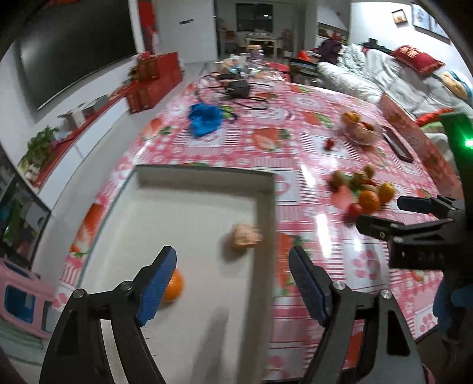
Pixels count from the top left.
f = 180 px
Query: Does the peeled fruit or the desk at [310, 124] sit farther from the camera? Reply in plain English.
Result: The desk lies farther out.
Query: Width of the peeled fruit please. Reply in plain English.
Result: Somewhere near 1.2 inches.
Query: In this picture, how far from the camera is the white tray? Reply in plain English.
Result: Somewhere near 8.9 inches.
